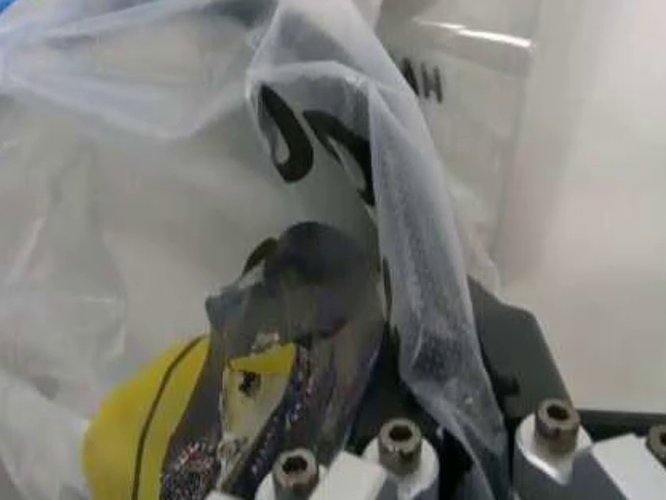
distance camera the spot at pixel (x=481, y=79)
33.3 cm
So which is further, the spot at pixel (x=660, y=324) or the spot at pixel (x=508, y=132)?
the spot at pixel (x=660, y=324)
If you measured from the camera, how much farther would the spot at pixel (x=649, y=318) be than the spot at pixel (x=607, y=120)?
6.5 cm
Taking 20 cm as the threshold, is the spot at pixel (x=593, y=316) beyond it from the camera?
yes
Taking 60 cm as the threshold, is the spot at pixel (x=508, y=189) beyond it from the camera?
no
